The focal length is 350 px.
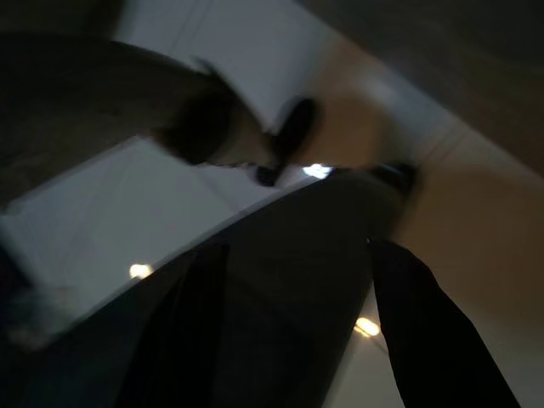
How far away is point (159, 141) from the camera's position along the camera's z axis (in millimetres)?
317

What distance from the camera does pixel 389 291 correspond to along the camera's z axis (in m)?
0.092

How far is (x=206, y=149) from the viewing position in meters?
0.336

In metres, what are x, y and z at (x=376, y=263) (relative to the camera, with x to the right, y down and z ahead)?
(0.032, 0.021, 0.104)

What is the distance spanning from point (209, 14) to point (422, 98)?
1.496 ft

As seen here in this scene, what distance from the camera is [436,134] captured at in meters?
0.559

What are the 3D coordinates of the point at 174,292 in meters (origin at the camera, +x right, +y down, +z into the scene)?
(-0.025, 0.025, 0.088)

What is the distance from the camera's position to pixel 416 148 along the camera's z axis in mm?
574

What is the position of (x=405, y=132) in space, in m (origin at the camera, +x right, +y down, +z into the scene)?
(0.223, -0.108, 0.578)

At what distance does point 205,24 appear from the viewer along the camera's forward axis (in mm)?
712

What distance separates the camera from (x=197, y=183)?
0.765 m

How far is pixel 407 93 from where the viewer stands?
567mm

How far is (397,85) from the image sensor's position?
0.571 m
